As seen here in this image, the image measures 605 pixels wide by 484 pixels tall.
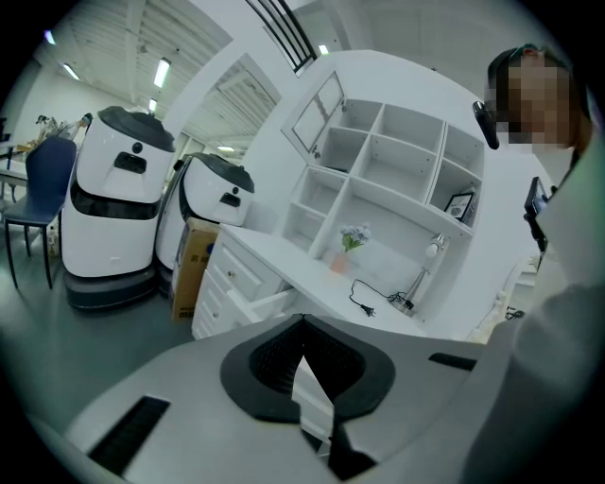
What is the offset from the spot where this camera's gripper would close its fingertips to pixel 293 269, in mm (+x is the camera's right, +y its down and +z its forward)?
(-34, 33, 370)

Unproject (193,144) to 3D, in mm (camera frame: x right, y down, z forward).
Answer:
(-4297, -4010, 4194)

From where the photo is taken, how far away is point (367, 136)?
66.1cm

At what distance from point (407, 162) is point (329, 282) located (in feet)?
2.796

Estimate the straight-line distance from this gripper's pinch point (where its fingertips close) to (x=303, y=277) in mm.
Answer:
352

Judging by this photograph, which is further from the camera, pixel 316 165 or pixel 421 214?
pixel 316 165

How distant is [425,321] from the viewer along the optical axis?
1.676ft

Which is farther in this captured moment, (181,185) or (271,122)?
(271,122)

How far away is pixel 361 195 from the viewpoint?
0.843m

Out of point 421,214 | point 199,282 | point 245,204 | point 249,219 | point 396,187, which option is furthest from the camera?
point 249,219

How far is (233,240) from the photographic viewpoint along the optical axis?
0.524 meters

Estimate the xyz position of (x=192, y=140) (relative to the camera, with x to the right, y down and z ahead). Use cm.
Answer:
(-429.6, -412.4, 408.3)

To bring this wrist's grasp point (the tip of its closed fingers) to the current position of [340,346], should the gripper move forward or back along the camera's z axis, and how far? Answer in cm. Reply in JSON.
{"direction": "back", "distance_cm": 4.4}

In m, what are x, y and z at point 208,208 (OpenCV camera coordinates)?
(-0.595, -0.232, 0.811)

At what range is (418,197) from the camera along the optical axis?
71.8 cm

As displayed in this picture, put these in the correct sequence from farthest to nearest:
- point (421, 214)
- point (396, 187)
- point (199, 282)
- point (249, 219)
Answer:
1. point (249, 219)
2. point (396, 187)
3. point (199, 282)
4. point (421, 214)

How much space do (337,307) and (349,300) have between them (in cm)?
12.8

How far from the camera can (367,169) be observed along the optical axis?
86.5 cm

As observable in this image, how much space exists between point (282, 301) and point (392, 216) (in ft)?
2.671

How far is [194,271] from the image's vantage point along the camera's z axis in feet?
2.177

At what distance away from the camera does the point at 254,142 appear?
1458 millimetres

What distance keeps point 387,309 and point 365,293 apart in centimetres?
12.6

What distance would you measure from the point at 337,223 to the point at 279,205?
53.5 centimetres

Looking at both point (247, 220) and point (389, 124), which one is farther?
point (247, 220)

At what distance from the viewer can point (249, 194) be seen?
1043mm

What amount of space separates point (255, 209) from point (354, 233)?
974mm

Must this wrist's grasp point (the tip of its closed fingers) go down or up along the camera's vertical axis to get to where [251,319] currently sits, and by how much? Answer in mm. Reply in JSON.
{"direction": "down", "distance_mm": 66}
